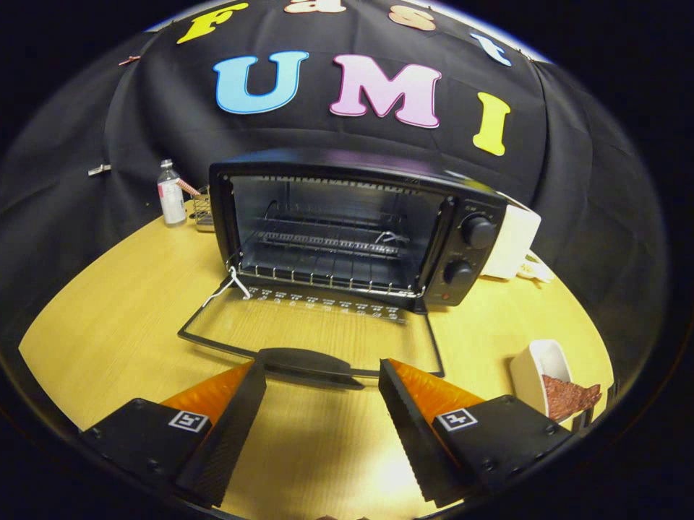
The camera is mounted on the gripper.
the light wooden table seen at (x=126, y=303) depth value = 24 cm
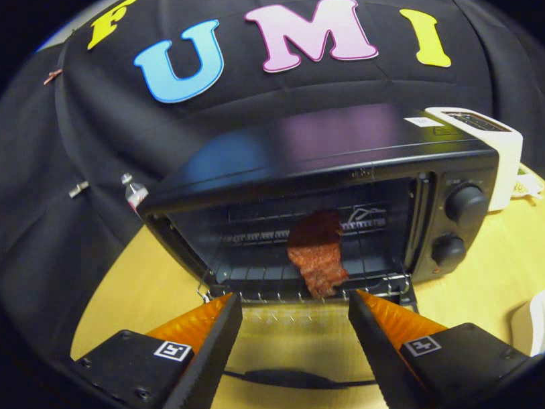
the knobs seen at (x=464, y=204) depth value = 11 cm
